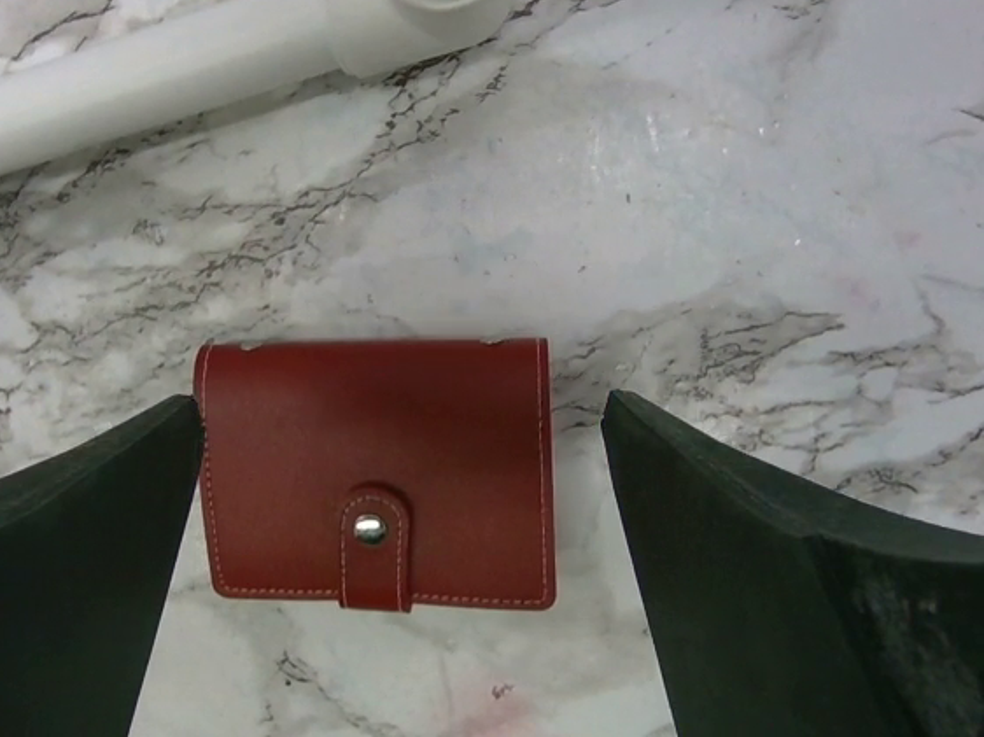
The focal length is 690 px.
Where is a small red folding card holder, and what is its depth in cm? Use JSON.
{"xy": [379, 470], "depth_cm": 19.5}
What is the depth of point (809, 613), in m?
0.070
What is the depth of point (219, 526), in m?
0.205
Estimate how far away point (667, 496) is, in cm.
11.1
